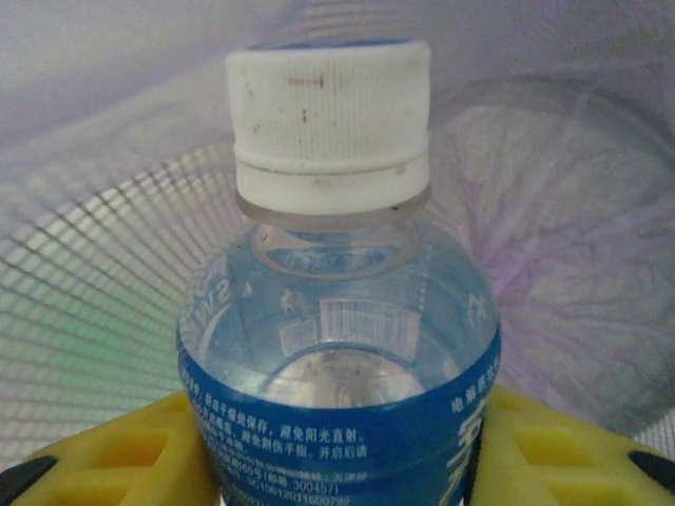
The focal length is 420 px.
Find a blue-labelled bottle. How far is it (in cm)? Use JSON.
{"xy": [339, 331], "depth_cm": 6.5}
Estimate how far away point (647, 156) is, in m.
0.214
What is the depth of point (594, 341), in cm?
23.2
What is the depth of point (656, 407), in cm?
23.3
